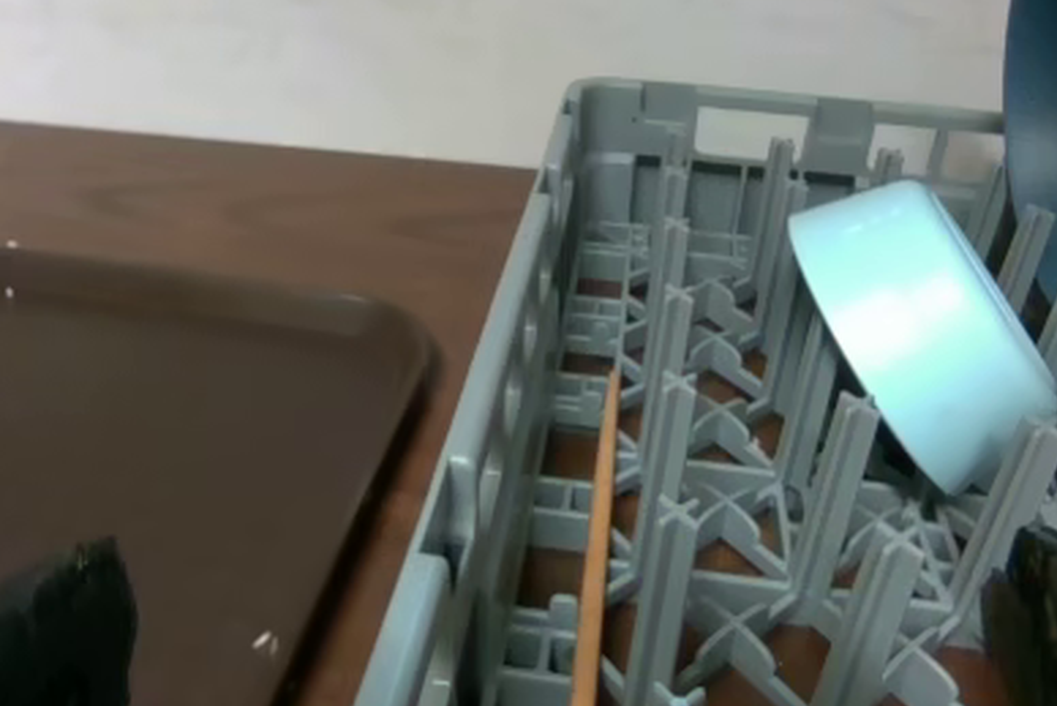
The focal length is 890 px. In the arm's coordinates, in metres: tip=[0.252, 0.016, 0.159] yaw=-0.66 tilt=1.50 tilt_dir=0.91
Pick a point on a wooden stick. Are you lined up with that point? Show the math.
Wooden stick: at (589, 639)
Going straight down, the gripper lands: below the picture
Gap right in the picture ≈ 0.016 m
Gap up in the picture ≈ 0.118 m
Picture right, in the arm's axes = (cos(yaw), sin(yaw)) = (cos(-0.66), sin(-0.66)) = (0.790, -0.613)
Picture up, in the arm's axes = (-sin(yaw), cos(yaw)) = (0.613, 0.790)
Move = gap right · picture right + gap up · picture up = 0.016 · (0.790, -0.613) + 0.118 · (0.613, 0.790) = (0.085, 0.083) m
Target = tip + move = (0.252, 0.016) + (0.085, 0.083) = (0.337, 0.099) m
Distance to move = √(0.085² + 0.083²) = 0.119 m
Lined up (within 0.02 m)? 0.119 ≥ 0.02, so no
